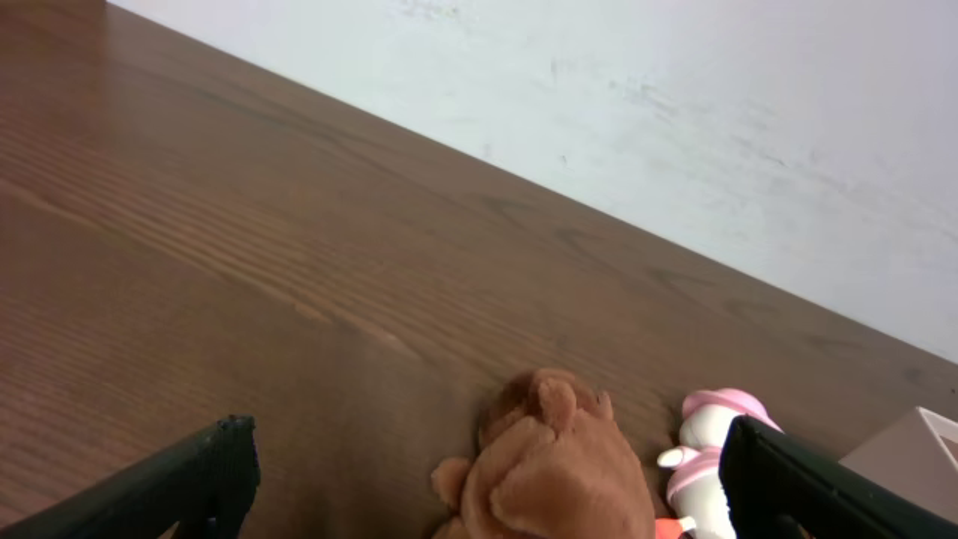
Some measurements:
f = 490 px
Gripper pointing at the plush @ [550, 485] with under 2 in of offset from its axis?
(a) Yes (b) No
(b) No
